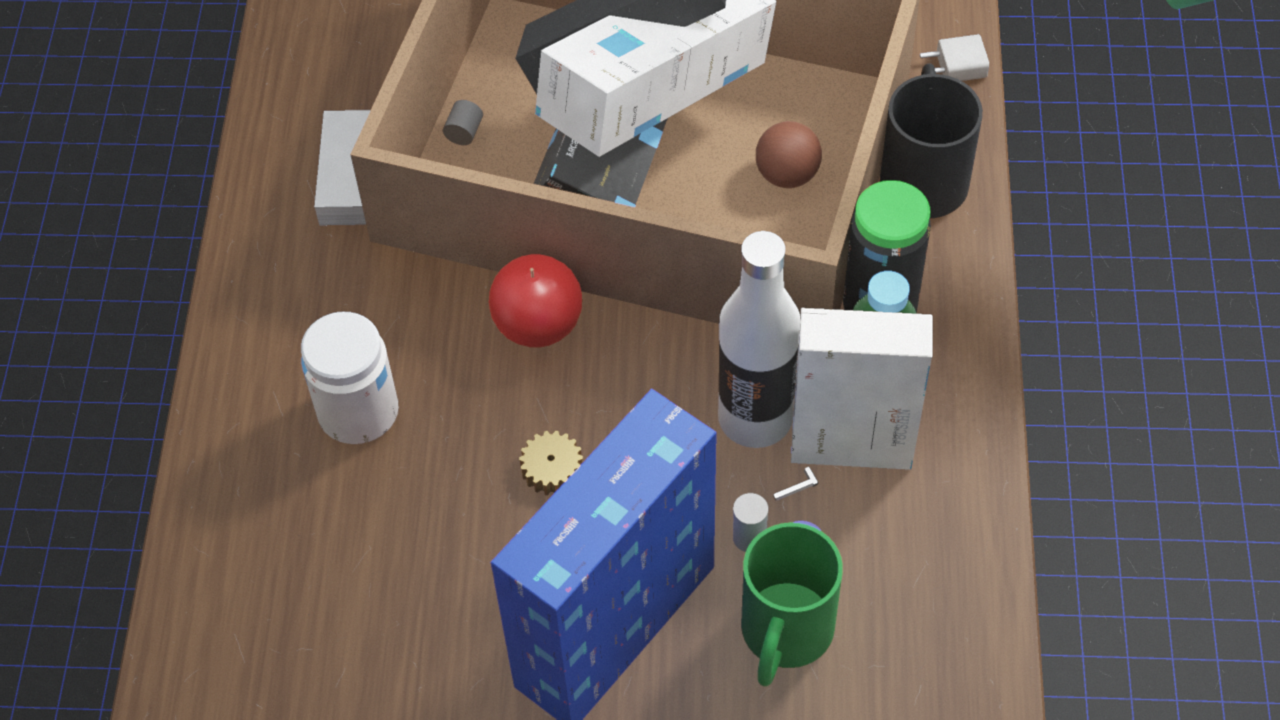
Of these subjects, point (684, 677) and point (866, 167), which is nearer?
point (684, 677)

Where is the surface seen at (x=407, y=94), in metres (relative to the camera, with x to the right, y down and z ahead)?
(-0.194, -0.221, 1.722)

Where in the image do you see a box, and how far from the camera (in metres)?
[609, 558], 1.369 metres

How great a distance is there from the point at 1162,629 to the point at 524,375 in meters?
1.02

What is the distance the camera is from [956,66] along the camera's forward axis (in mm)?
1816

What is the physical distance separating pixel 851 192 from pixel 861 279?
0.228 feet

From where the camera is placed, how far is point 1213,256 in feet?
8.67

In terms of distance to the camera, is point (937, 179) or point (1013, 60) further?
point (1013, 60)

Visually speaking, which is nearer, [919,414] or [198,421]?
[919,414]

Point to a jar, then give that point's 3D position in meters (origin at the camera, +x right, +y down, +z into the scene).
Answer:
[887,239], at (0.189, -0.092, 1.578)

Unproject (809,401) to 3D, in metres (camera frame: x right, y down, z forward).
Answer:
(0.127, 0.031, 1.549)

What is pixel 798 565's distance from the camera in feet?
5.06

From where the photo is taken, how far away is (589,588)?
4.493 ft

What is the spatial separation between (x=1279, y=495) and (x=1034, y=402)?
0.31 meters

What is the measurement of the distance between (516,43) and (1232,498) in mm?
1104

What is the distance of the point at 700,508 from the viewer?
1.47m

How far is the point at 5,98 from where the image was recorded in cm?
282.8

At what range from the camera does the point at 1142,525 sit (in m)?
2.44

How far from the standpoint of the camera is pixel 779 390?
5.161 feet
